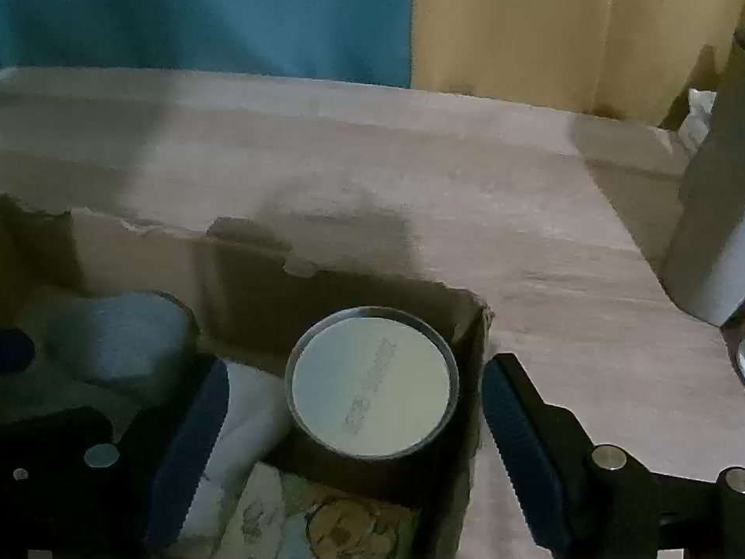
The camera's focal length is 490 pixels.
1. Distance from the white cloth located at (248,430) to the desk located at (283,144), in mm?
236 mm
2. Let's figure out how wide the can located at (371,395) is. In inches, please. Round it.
2 in
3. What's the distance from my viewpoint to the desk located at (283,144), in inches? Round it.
14 in
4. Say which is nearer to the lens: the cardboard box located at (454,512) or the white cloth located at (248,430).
The cardboard box
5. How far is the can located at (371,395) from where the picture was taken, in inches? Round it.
6 in
